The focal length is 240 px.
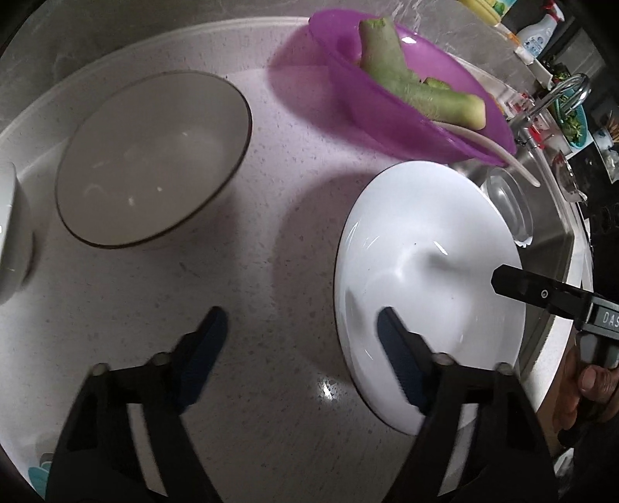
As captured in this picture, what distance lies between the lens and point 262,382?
114 mm

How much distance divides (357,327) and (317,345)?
0.026 meters

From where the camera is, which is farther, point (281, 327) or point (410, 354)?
point (281, 327)

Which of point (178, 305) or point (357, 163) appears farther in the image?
point (357, 163)

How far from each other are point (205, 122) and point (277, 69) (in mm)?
104

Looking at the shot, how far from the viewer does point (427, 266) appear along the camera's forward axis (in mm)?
159

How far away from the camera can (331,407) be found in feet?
0.387

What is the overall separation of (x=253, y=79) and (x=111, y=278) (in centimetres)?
19.6

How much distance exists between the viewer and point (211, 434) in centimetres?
9.8

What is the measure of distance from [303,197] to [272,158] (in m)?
0.036

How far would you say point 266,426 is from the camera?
10.7 cm

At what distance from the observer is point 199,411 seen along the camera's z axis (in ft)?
0.330

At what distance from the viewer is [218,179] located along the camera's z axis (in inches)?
5.52

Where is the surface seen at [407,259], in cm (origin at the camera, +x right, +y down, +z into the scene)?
(7.1, 0.7, 15.6)

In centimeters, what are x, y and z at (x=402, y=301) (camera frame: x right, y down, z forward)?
(6.4, 3.5, 14.7)

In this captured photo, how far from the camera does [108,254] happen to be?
0.363 feet

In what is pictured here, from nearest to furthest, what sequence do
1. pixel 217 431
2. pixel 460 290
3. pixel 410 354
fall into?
1. pixel 410 354
2. pixel 217 431
3. pixel 460 290
